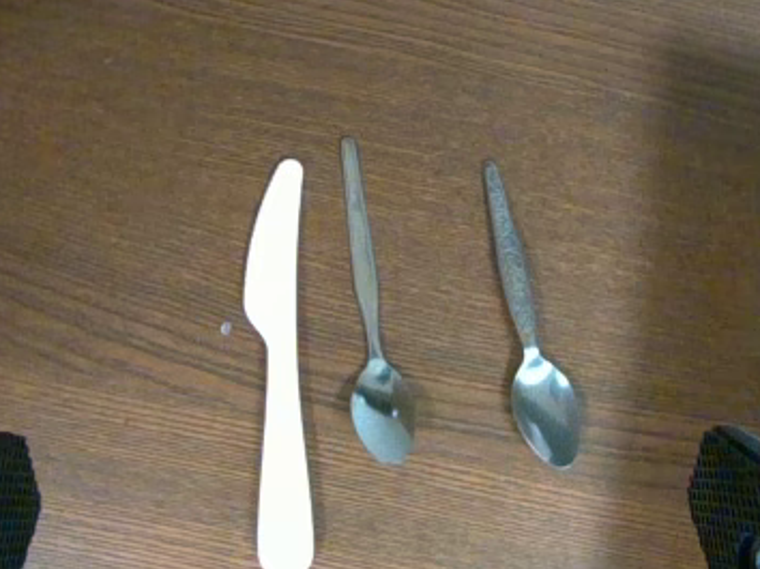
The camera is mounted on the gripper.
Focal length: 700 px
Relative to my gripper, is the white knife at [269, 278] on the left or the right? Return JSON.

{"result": "left"}

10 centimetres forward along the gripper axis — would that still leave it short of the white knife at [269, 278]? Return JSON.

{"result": true}

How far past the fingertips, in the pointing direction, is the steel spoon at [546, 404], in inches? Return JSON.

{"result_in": 6.4}

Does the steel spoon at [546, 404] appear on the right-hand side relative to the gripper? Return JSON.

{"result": true}

